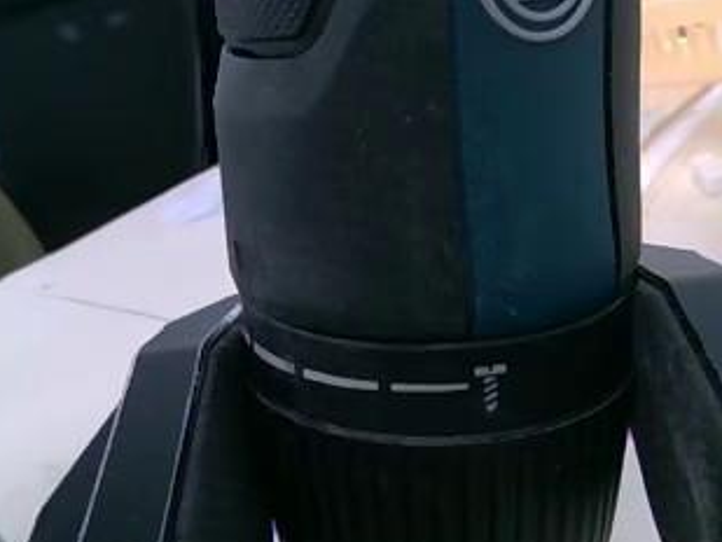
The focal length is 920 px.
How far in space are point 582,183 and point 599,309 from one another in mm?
11

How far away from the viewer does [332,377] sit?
76 mm

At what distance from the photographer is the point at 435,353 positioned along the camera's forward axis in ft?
0.239

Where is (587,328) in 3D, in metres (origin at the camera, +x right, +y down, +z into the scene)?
(0.019, 0.005, 0.077)

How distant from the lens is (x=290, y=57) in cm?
7.1

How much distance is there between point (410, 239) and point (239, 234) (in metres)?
0.018

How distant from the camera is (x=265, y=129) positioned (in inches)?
2.90

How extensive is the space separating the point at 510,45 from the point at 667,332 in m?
0.027

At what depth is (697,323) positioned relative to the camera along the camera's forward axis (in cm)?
7.3

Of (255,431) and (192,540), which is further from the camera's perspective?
(255,431)

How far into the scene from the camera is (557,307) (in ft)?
0.246

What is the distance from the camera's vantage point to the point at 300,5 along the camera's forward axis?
69 mm

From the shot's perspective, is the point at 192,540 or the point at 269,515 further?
the point at 269,515

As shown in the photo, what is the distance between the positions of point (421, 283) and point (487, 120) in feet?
0.044

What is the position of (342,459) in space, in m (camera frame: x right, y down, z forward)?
(-0.002, 0.016, 0.079)

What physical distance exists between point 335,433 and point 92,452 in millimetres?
20

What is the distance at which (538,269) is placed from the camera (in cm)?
7.3

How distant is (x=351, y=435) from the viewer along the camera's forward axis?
0.077 m

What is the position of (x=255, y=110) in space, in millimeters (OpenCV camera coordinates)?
(-9, -13, 74)
